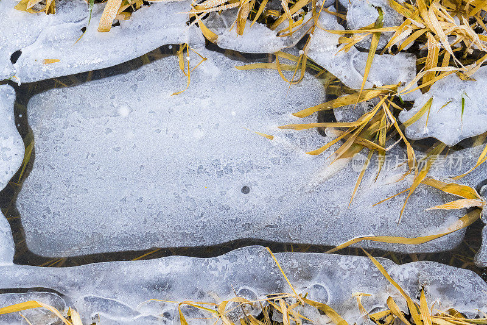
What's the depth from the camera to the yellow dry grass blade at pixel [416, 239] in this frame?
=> 332 millimetres
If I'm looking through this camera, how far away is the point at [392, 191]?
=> 341 millimetres
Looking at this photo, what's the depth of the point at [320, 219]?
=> 341 millimetres
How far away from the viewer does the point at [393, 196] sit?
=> 334 millimetres
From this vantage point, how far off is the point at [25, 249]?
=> 338 millimetres
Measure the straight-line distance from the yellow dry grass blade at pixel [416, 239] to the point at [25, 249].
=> 385 millimetres
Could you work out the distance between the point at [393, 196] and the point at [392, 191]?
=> 8 millimetres
